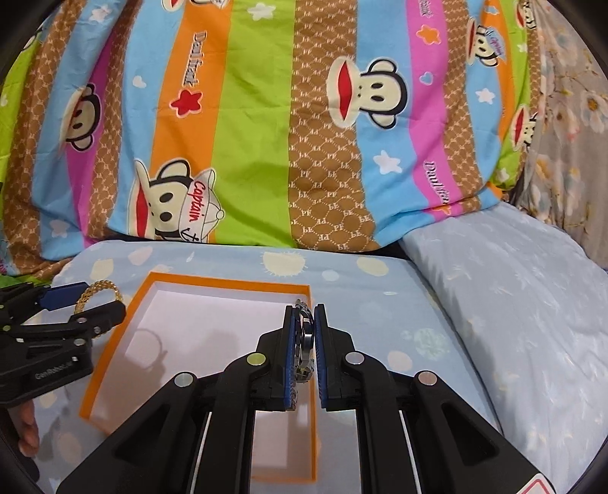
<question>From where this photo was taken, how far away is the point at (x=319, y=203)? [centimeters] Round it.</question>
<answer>Seen from the camera, the point at (x=319, y=203) lies at a depth of 42 centimeters.</answer>
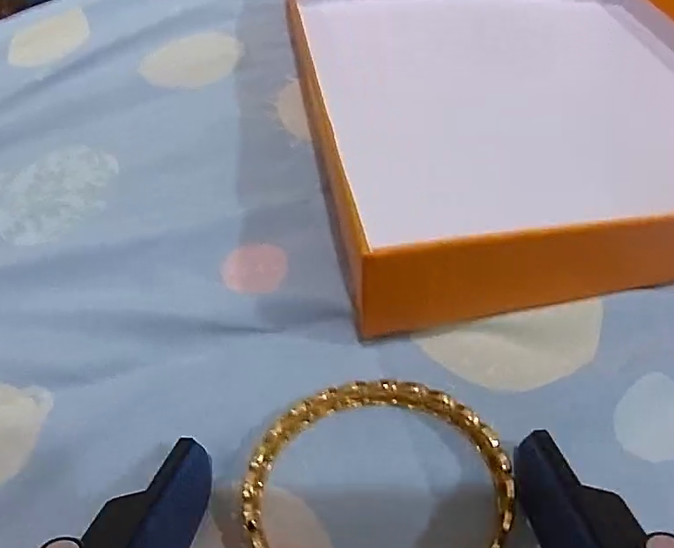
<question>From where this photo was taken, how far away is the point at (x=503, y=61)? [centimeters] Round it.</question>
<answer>Seen from the camera, the point at (x=503, y=61) lies at a depth of 22 centimeters.</answer>
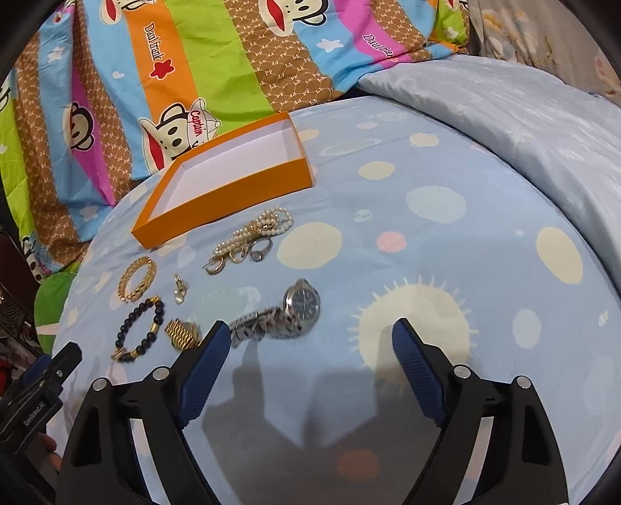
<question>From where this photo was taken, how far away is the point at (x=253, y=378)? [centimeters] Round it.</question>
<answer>Seen from the camera, the point at (x=253, y=378) lies at a depth of 12 centimeters.</answer>
